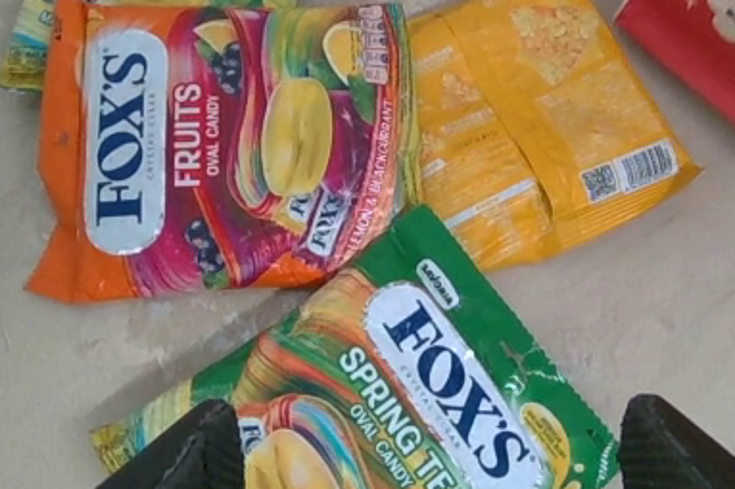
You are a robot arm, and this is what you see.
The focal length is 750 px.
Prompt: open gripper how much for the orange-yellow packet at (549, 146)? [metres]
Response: about 0.118 metres

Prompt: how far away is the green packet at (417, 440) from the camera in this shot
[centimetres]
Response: about 28.5 centimetres

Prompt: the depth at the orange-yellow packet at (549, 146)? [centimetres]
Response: about 34.8 centimetres

